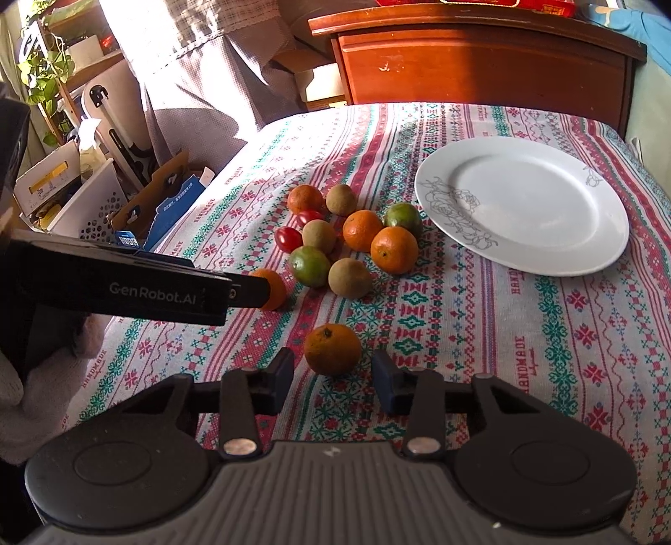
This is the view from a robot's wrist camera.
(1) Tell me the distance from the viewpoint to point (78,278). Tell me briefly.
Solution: Point (78,278) sits about 3.2 in away.
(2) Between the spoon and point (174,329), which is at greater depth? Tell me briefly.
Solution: I don't see a spoon.
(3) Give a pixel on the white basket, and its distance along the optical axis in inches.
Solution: (87,201), 20.3 in
